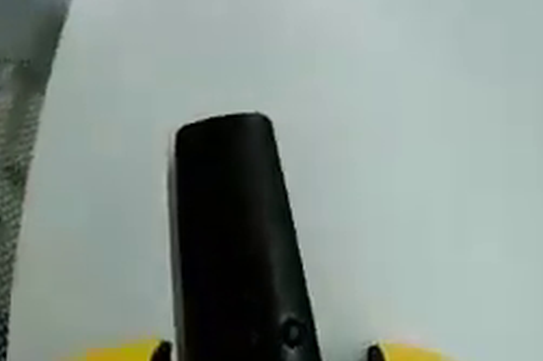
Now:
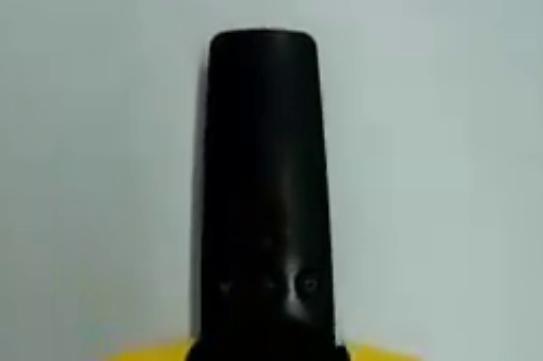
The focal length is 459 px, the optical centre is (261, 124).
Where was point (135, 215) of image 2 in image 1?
[538, 269]
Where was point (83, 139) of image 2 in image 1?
[466, 215]
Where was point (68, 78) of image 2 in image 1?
[421, 163]
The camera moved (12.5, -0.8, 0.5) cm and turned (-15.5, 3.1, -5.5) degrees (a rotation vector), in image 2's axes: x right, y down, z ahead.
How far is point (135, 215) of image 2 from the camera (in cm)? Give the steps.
Match in image 1: (538, 269)
Lens distortion: too large to triangulate
Depth ≈ 14.1 cm
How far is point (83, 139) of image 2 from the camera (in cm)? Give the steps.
Match in image 1: (466, 215)
Lens distortion: too large to triangulate
Depth ≈ 15.1 cm
